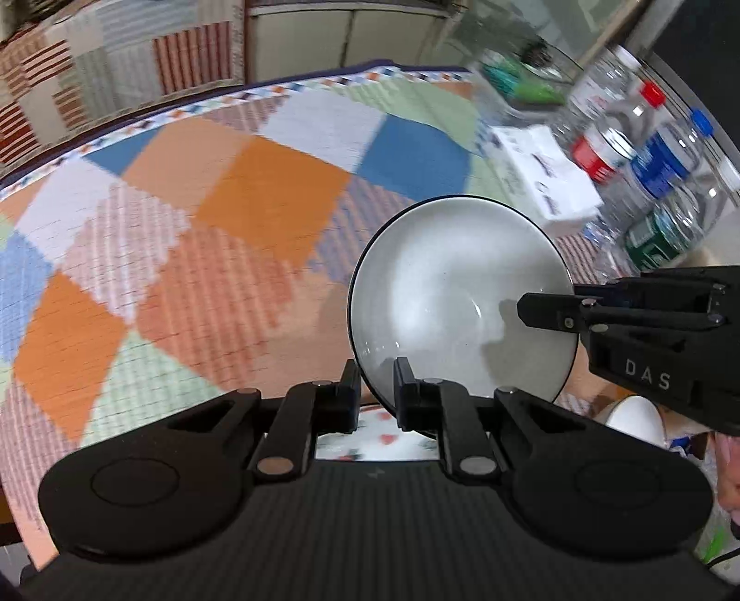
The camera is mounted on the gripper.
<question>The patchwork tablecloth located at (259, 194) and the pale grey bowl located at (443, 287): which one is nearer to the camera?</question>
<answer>the pale grey bowl</answer>
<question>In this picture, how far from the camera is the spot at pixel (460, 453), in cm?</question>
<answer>~6.5 cm</answer>
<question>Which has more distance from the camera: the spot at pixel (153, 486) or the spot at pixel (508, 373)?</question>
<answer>the spot at pixel (508, 373)</answer>
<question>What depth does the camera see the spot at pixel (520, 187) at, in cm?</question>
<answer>~34.5 cm</answer>
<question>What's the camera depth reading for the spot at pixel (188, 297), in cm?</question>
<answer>~26.3 cm</answer>
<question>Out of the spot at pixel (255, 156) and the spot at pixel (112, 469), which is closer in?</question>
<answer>the spot at pixel (112, 469)</answer>
